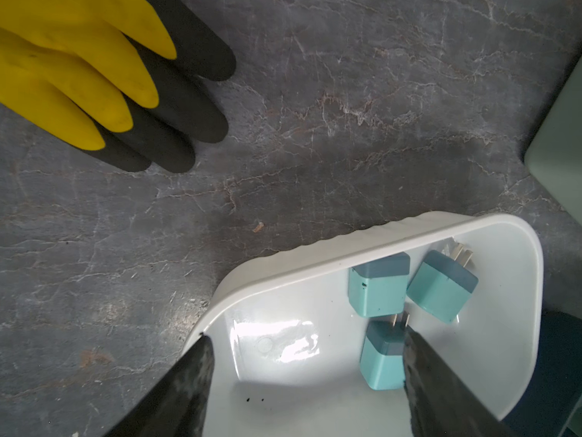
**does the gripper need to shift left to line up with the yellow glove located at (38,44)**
yes

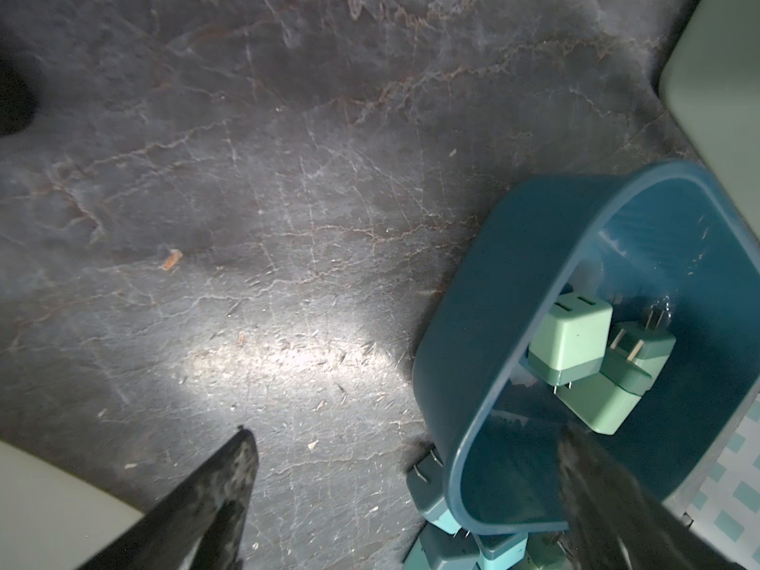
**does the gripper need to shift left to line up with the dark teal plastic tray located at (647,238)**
no

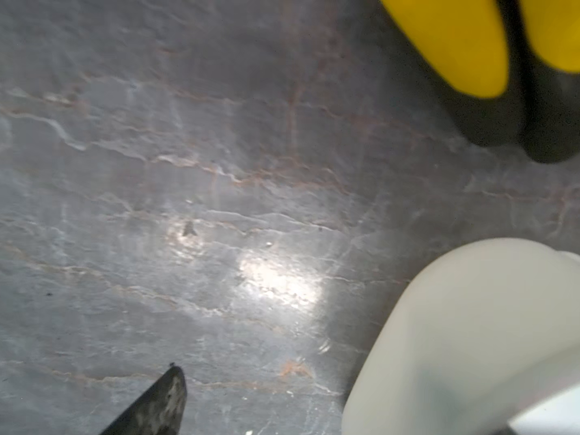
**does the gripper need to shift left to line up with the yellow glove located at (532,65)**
no

